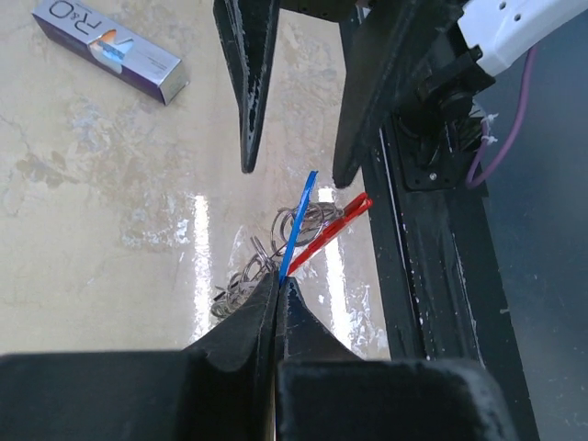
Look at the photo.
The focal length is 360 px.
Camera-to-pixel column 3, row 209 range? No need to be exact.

Around 16 inches.

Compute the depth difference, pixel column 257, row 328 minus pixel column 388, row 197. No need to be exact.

Around -15 inches.

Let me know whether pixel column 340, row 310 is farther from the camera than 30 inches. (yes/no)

No.

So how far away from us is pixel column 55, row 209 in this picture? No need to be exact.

Around 16 inches.

